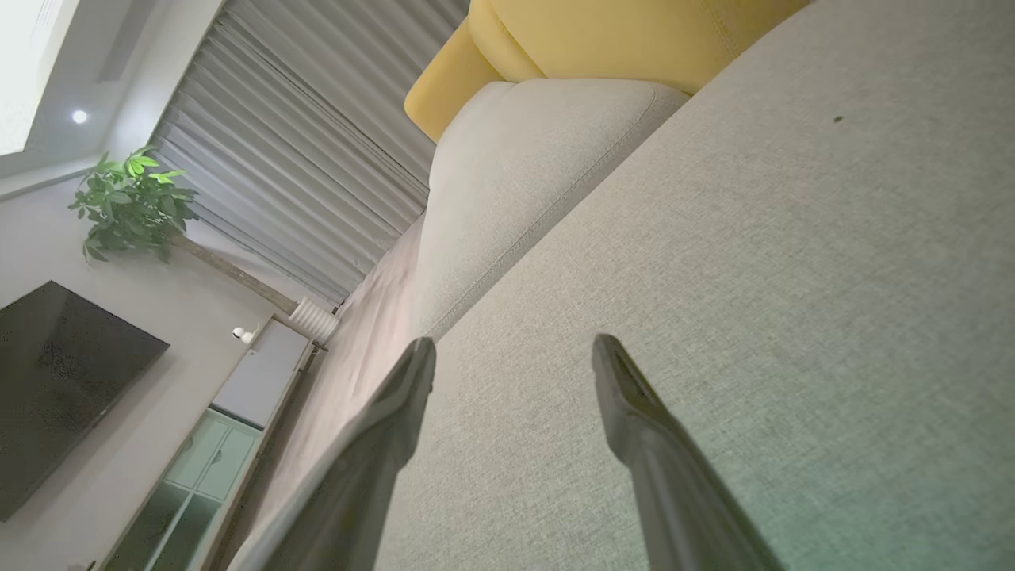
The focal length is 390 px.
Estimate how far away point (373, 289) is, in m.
3.203
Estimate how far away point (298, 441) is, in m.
2.189
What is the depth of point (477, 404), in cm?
27.6
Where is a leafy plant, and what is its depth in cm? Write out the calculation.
Location: (128, 197)
Edge pixels: (132, 249), (133, 152)
Apparent span = √((133 - 132)² + (249 - 152)²) = 97 px
True span ≈ 69.8 cm
Distance from the camera = focal length × true span / apparent span = 390 × 69.8 / 97 = 280.6 cm
